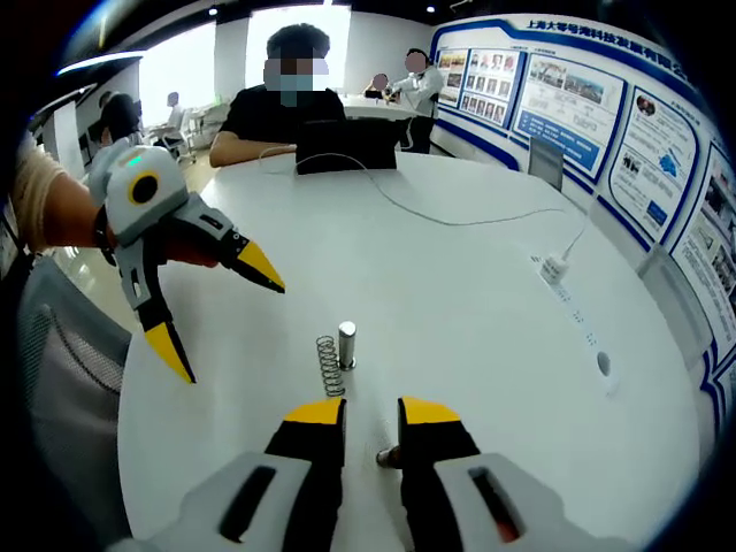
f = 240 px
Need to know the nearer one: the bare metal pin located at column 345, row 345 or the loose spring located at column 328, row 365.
bare metal pin
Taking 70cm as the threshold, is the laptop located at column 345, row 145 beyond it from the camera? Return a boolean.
false
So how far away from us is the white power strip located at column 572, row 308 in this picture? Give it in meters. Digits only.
0.275
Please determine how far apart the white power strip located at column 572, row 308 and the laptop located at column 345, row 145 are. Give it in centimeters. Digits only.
51.6
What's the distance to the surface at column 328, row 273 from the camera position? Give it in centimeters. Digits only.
27.0
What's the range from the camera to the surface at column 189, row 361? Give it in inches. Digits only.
6.8
